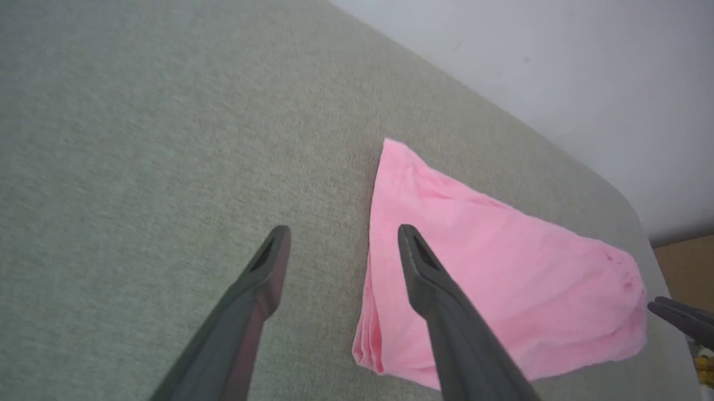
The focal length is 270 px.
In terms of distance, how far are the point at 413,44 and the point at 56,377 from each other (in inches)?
23.79

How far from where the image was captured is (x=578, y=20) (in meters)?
0.427

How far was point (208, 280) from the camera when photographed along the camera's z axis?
0.160 m

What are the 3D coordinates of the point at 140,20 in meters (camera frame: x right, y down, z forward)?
(-0.168, -0.138, 0.207)

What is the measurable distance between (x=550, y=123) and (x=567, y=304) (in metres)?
0.504

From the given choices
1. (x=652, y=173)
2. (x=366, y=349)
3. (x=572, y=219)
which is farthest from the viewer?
(x=652, y=173)

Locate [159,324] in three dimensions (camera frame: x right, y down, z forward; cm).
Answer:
(-10.5, 7.0, 14.6)

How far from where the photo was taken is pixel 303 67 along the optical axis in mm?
254

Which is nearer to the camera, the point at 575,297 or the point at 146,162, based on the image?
the point at 146,162

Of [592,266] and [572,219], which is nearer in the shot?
[592,266]

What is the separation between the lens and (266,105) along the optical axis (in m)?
0.217

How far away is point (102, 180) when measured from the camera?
0.508ft

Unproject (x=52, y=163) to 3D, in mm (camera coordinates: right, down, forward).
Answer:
(-171, -18, 147)

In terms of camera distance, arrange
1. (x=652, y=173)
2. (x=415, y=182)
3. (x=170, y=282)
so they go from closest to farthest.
(x=170, y=282) < (x=415, y=182) < (x=652, y=173)

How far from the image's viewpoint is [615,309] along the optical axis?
279mm

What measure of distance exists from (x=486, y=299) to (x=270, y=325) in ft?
0.557

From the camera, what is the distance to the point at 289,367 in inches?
6.59

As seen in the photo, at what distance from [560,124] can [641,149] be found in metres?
0.221

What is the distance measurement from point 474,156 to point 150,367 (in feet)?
1.090

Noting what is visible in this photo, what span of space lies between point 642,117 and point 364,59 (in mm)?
644

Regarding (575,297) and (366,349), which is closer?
(366,349)

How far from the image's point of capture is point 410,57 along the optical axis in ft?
1.227

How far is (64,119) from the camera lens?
157 millimetres
